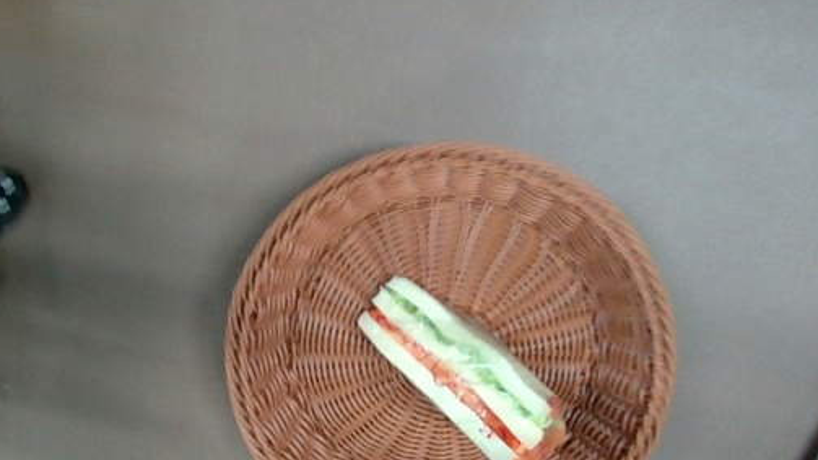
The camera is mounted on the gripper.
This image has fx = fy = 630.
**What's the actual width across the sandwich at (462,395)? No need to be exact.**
53 mm

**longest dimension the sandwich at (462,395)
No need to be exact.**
150 mm

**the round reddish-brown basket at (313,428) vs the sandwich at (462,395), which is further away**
the round reddish-brown basket

